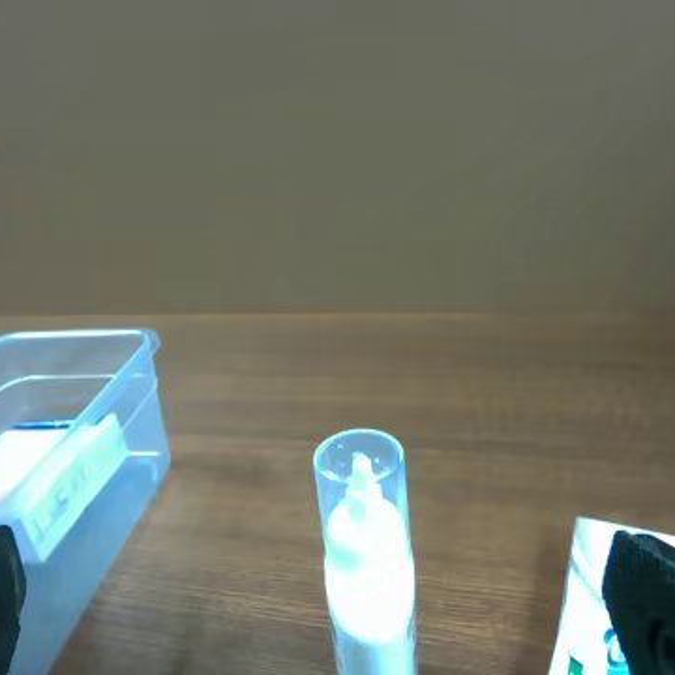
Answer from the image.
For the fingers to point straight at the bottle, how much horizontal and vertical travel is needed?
The move is 11 mm to the right and 75 mm down.
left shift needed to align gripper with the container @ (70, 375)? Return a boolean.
true
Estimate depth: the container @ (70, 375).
About 419 mm from the camera.
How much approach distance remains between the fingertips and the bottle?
I'd say 74 mm.
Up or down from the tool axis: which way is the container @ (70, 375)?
To aim directly at the container @ (70, 375), the end effector must shift, in its own frame, down.
